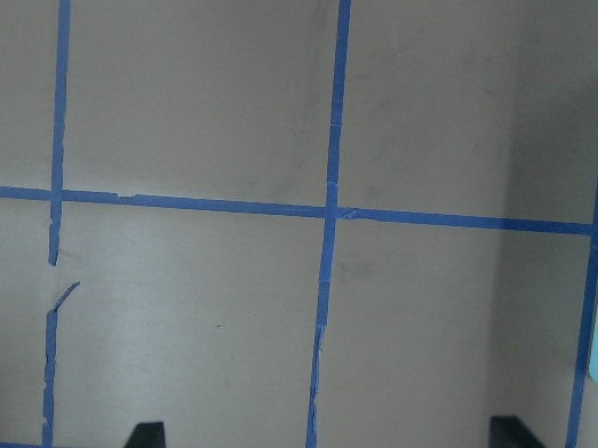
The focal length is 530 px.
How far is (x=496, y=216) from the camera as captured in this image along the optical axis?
0.48 meters

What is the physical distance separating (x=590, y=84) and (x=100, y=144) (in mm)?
432

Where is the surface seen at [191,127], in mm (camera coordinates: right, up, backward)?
(-95, 85, -469)

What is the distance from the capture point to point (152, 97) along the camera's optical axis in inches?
18.38

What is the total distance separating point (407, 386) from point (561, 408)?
0.469 ft

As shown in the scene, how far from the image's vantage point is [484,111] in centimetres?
47.1

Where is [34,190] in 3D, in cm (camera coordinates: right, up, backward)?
(-23.6, 3.0, -47.0)

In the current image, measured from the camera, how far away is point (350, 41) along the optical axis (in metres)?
0.47

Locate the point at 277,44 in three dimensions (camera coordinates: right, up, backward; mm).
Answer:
(-19, 156, -465)

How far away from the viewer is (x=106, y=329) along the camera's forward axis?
478 millimetres

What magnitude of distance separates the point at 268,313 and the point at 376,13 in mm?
280

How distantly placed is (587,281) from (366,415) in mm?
232

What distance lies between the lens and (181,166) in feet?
1.54

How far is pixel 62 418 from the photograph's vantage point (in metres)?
0.48

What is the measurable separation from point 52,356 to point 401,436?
330 mm

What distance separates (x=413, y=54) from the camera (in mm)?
467

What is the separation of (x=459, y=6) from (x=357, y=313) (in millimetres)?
282

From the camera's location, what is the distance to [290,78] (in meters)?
0.47
